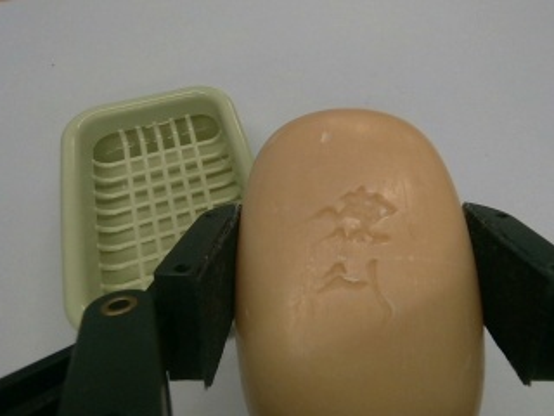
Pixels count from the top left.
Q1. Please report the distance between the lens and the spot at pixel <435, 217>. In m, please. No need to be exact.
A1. 0.07 m

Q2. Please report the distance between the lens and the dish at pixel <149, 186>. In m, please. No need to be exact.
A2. 0.19 m

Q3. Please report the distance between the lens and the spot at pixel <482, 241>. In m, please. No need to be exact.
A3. 0.08 m

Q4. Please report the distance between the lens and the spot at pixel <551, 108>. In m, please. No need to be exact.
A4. 0.23 m

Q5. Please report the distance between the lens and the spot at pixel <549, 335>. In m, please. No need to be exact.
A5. 0.06 m

